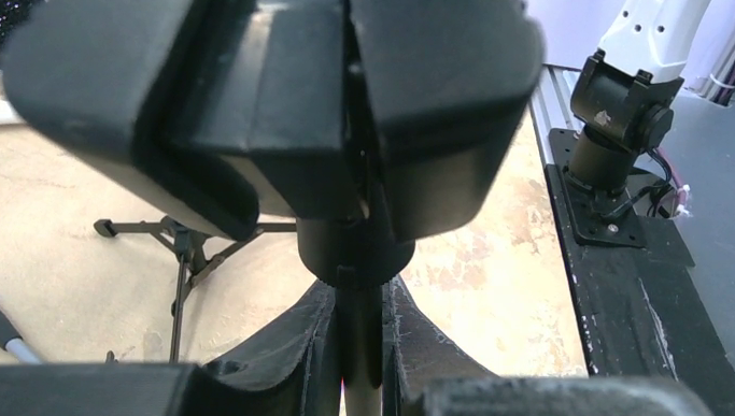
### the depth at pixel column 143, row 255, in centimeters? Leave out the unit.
41.0

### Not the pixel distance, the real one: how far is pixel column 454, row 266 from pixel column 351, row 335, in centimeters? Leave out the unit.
32.5

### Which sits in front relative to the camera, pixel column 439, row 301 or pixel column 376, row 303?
pixel column 376, row 303

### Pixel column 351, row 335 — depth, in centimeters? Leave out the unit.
10.7

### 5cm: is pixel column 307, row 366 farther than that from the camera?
yes

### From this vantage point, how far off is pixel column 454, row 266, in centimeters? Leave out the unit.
42.0

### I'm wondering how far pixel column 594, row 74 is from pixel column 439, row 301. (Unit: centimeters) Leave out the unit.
25.7

